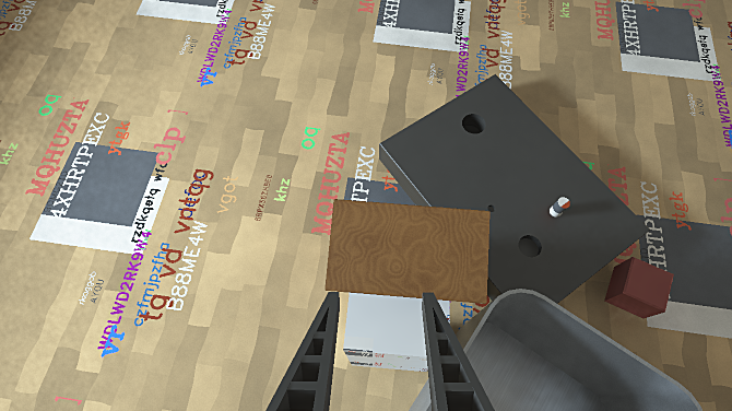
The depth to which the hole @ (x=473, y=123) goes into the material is 2.0 cm.
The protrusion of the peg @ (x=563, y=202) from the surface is 1.9 cm.
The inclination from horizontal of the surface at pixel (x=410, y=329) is 0 deg.
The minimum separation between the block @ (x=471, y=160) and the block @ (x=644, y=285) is 0.7 cm.
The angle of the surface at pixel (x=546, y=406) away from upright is 90 deg.
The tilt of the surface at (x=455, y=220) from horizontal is 13 deg.
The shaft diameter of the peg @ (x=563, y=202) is 1.0 cm.
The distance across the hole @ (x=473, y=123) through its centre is 2.2 cm.
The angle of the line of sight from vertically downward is 23 deg.
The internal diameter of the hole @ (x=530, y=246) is 1.9 cm.
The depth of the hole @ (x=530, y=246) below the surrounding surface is 0.8 cm.
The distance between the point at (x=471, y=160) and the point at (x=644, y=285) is 17.2 cm.
